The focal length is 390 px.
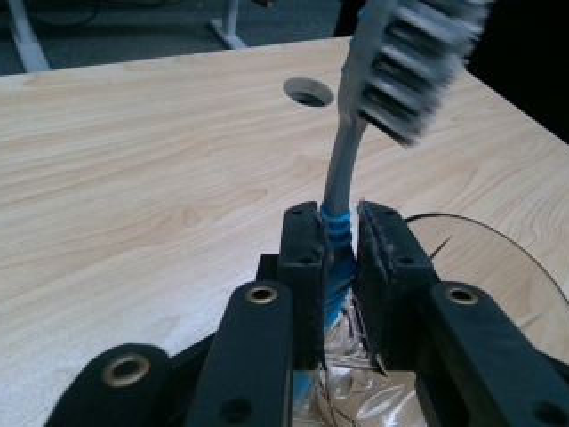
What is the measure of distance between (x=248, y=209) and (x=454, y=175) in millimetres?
193

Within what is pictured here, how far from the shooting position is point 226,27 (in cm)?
160.1

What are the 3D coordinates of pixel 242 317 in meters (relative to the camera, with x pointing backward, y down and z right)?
(-0.066, 0.018, -0.007)

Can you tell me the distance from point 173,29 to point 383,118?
1.793 metres

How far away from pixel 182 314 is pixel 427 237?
0.435 feet

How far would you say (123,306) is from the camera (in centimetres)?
20.5

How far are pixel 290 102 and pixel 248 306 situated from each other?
31.0 cm

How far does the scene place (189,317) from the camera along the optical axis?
208 millimetres

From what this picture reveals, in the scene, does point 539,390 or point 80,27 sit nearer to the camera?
point 539,390

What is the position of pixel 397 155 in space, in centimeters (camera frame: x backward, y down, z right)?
(-33.9, -5.1, 10.0)

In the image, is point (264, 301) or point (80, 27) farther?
point (80, 27)

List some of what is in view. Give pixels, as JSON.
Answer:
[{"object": "grey-and-blue plastic toothbrush", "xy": [349, 152]}]

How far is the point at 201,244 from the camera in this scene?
0.239m

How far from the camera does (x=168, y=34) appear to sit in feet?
5.241

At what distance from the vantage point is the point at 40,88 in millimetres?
297

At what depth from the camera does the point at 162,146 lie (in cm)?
28.5

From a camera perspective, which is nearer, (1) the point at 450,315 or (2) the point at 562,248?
(1) the point at 450,315

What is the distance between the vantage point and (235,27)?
5.320 ft
